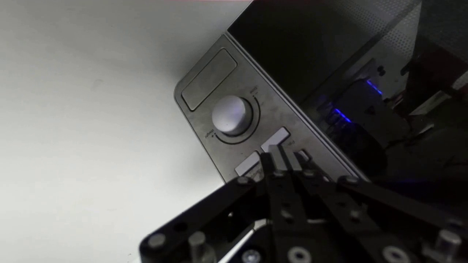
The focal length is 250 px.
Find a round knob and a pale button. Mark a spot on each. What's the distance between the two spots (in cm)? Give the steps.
Round knob: pixel (230, 114), depth ≈ 19.1 cm
Pale button: pixel (274, 139), depth ≈ 18.1 cm
Gap across the image ≈ 3.6 cm
Depth gap = 19.1 − 18.1 = 1.0 cm
Straight-line distance = √(gap across the image² + depth gap²) = √(3.6² + 1.0²) = 3.7 cm
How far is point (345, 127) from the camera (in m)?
0.164
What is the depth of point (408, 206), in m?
0.098
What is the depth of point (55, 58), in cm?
18.2
